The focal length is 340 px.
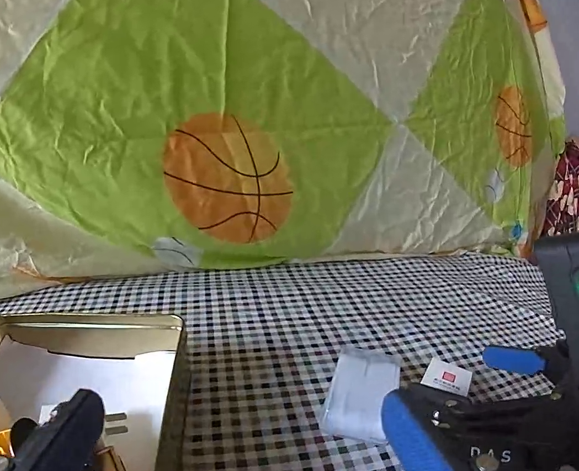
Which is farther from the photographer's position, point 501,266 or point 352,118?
point 501,266

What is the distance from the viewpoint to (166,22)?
30.2cm

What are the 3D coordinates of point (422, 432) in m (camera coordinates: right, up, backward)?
(0.042, -0.056, -0.083)

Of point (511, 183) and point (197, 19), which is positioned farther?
point (511, 183)

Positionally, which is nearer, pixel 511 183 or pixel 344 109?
pixel 344 109

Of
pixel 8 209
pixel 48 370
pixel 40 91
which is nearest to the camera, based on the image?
pixel 48 370

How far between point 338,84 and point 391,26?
137 mm

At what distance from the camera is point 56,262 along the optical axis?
0.353 m

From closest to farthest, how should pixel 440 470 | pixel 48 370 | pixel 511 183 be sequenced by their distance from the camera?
pixel 440 470
pixel 48 370
pixel 511 183

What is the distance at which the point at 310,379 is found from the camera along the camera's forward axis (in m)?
0.257

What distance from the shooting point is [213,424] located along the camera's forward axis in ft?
0.661

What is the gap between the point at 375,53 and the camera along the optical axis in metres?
0.400

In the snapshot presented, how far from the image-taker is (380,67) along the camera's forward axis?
40.8 cm

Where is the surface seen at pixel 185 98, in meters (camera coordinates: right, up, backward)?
(-0.106, 0.154, -0.336)

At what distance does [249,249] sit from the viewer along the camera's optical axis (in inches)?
16.66

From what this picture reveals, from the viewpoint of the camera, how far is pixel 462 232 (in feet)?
1.778

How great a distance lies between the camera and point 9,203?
0.303m

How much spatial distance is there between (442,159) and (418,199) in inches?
3.13

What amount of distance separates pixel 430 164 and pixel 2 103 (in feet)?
1.864

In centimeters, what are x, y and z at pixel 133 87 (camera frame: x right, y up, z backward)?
(-15.7, 16.6, -31.1)

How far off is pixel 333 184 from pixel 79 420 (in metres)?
0.395

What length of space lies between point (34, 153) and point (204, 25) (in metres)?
0.235

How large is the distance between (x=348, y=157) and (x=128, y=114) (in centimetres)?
26.9
